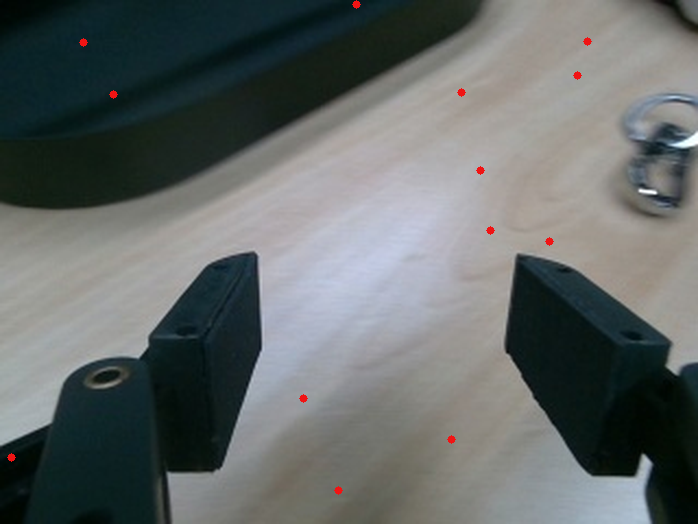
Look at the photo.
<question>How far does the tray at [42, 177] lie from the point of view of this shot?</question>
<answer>Approximately 6.0 inches.</answer>
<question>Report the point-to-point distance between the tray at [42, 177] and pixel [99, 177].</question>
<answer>The distance is about 0.7 inches.</answer>
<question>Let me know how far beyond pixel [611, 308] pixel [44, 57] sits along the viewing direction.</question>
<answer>The gap is 5.2 inches.</answer>
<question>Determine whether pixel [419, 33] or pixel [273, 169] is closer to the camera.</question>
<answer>The nearer one is pixel [273, 169].</answer>
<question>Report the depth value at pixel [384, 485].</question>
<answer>About 4.7 inches from the camera.</answer>
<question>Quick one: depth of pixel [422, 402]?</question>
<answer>The camera is 5.1 inches from pixel [422, 402].</answer>
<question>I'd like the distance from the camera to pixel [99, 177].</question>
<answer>Close to 6.1 inches.</answer>
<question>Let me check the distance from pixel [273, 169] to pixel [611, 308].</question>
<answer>That's roughly 5.2 inches.</answer>
